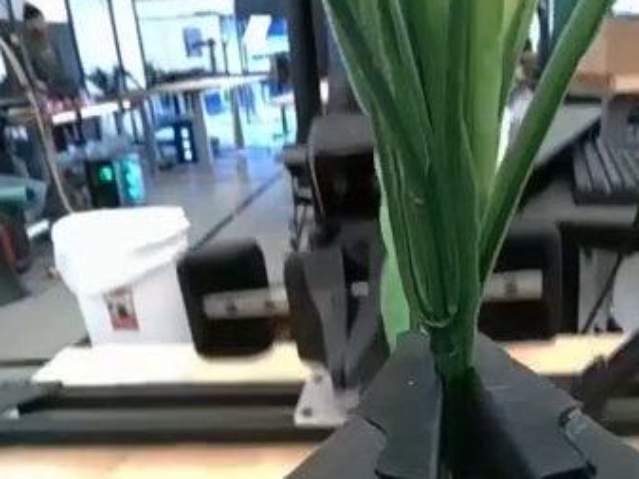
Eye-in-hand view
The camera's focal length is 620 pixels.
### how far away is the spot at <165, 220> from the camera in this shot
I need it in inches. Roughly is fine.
Around 94 inches.

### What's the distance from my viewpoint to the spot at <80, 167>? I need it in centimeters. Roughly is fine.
Depth: 423 centimeters.

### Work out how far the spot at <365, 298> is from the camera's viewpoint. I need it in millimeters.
I'd estimate 266 millimeters.

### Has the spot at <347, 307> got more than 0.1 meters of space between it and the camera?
yes

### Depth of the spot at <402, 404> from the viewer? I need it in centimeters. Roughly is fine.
Maybe 7 centimeters.

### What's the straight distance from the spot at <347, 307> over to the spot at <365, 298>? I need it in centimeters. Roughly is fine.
Estimated: 1 centimeter.

